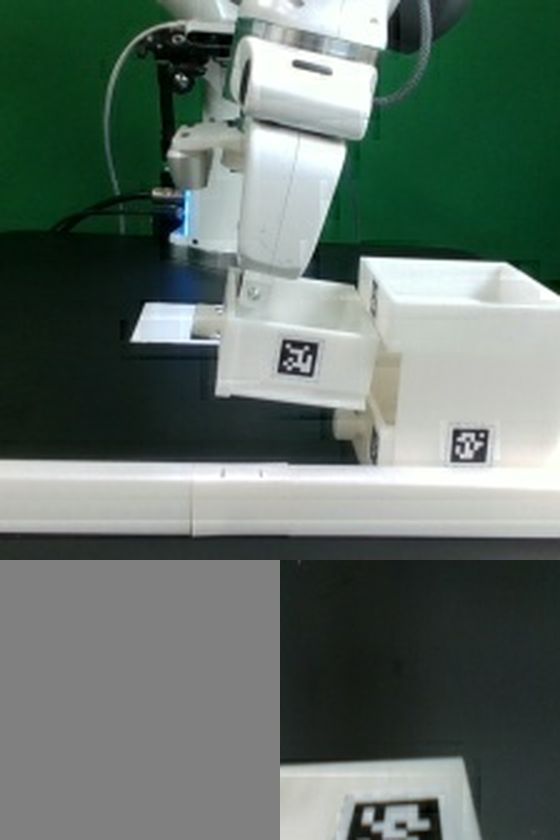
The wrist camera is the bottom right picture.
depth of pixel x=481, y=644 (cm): 16.9
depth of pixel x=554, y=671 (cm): 17.2
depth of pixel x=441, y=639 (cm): 16.8
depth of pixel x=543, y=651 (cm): 17.1
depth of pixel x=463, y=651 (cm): 16.9
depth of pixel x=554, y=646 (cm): 17.1
